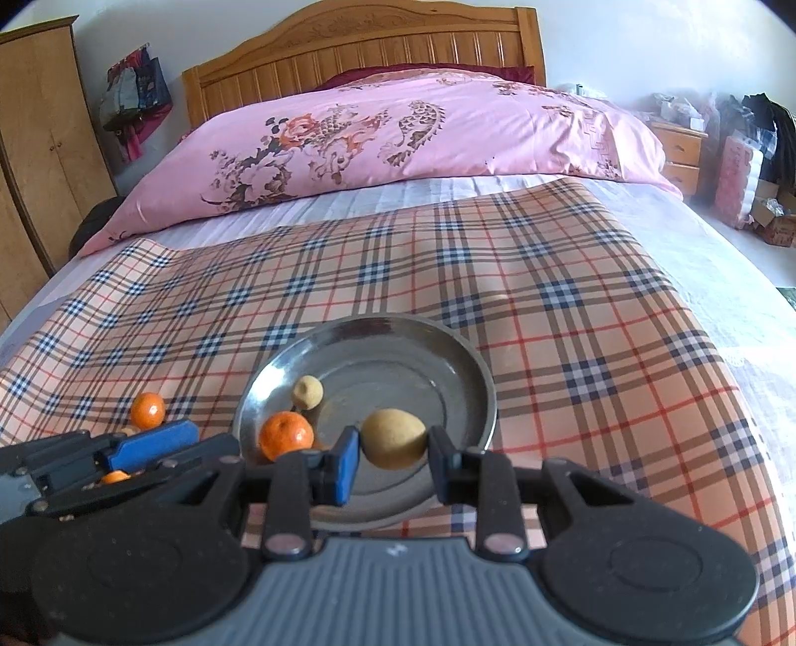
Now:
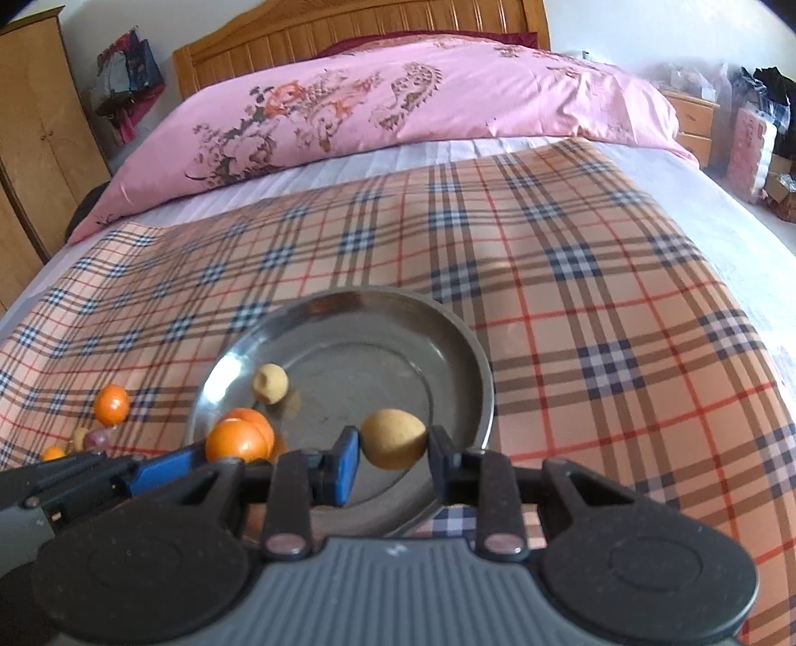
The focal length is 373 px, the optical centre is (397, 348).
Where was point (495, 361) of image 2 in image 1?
[496, 375]
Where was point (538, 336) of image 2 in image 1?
[530, 355]
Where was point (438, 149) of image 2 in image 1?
[441, 186]
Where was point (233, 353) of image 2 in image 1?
[271, 367]
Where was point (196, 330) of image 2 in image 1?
[228, 347]
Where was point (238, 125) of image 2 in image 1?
[254, 154]
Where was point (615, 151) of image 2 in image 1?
[603, 188]
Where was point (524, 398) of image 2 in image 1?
[519, 404]
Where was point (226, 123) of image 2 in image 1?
[242, 151]
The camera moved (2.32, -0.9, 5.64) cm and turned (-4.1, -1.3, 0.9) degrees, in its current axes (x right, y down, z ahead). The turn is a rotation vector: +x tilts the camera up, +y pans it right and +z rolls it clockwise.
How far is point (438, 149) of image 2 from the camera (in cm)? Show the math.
In image 1: (441, 186)
Lens distortion: too large to triangulate
Estimated depth ≈ 62.4 cm
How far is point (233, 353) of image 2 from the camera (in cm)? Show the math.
In image 1: (271, 367)
Lens distortion: too large to triangulate
Estimated depth ≈ 27.8 cm
